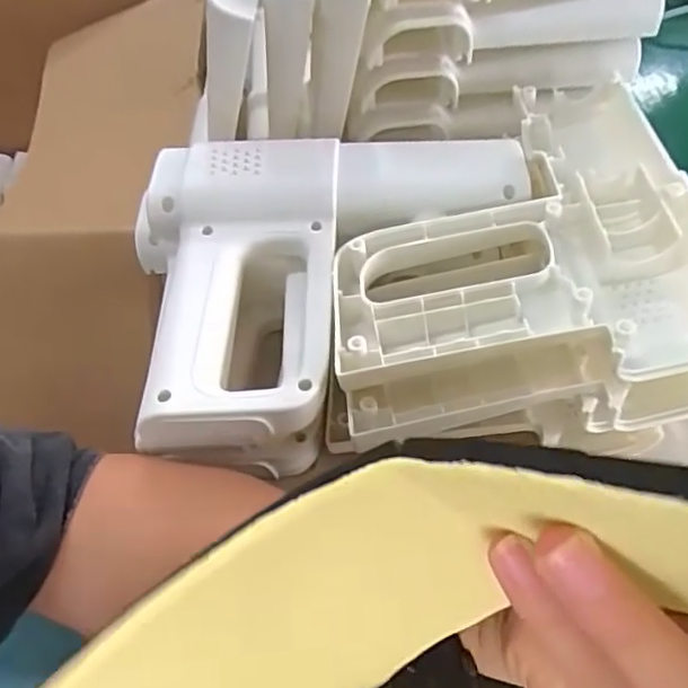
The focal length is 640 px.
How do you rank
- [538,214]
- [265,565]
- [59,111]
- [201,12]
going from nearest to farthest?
[265,565] → [538,214] → [201,12] → [59,111]

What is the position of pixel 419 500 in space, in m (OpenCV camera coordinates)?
(0.017, 0.036, 0.146)

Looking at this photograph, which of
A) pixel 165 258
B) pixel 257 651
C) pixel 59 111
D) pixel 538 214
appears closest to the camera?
pixel 257 651

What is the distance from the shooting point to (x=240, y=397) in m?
0.281

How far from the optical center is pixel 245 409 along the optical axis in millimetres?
278

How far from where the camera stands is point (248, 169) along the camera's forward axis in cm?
34.7

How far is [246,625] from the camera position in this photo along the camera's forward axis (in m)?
0.178

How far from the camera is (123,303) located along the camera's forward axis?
0.508 m

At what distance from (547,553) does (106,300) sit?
449 mm

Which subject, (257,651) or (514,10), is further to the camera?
(514,10)

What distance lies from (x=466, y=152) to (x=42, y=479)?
0.917ft

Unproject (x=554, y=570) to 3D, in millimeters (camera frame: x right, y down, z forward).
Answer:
(44, 47, 133)

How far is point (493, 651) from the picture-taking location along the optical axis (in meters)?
0.226

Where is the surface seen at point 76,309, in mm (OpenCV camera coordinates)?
(-217, -28, 515)

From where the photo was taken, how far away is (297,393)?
0.283 meters

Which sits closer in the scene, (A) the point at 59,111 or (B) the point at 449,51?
(B) the point at 449,51

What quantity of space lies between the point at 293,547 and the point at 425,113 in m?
0.340

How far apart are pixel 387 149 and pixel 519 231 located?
3.64 inches

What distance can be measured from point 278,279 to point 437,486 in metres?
0.265

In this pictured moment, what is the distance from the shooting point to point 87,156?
0.945m

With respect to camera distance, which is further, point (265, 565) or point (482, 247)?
point (482, 247)

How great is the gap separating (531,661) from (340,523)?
97 millimetres

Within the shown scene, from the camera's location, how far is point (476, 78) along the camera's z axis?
40.2cm
